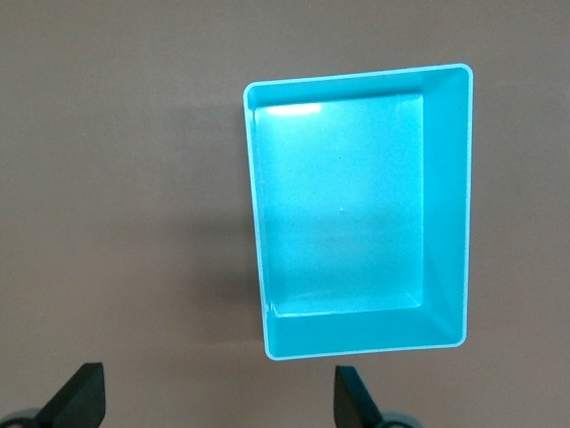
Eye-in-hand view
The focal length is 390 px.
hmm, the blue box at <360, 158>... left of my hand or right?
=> Right
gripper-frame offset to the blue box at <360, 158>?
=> Right by 16.3 cm, up by 11.7 cm, forward by 37.2 cm
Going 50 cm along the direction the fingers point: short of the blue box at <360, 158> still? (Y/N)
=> N
